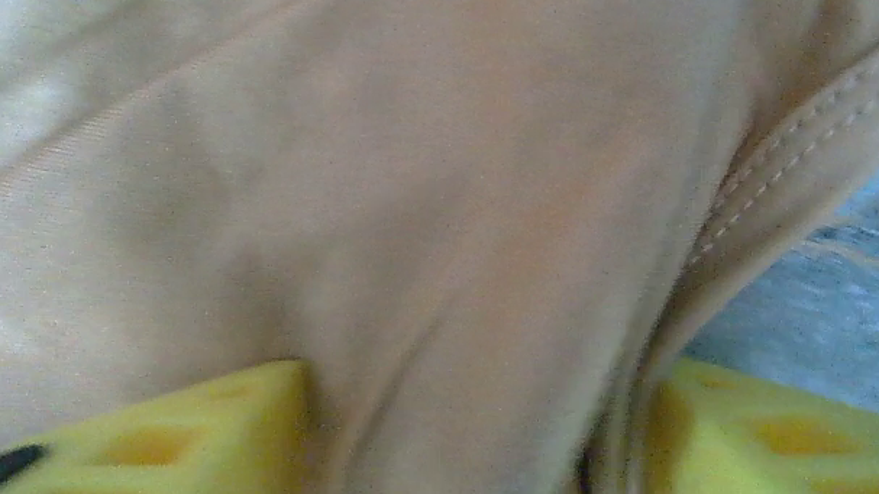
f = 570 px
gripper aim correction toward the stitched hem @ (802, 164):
Right 1.8 inches, then up 1.5 inches.
